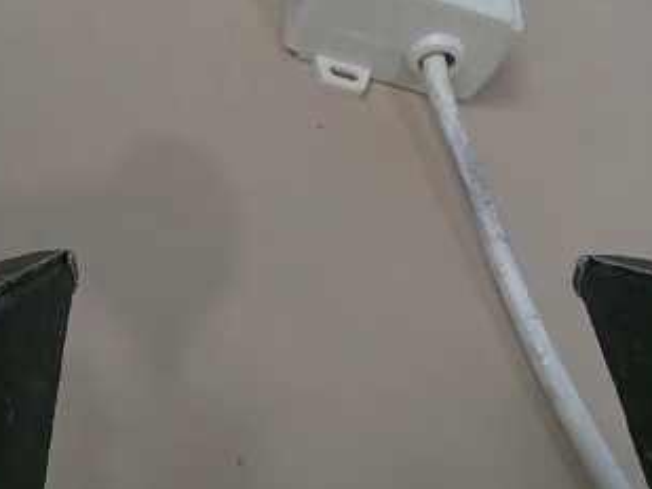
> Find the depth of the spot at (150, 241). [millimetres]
172 mm from the camera.
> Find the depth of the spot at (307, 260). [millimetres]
186 mm from the camera.
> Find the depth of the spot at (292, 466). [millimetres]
160 mm from the camera.
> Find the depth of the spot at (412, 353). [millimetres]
185 mm from the camera.
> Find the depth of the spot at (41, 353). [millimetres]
88 mm from the camera.
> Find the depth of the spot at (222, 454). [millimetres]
155 mm from the camera.
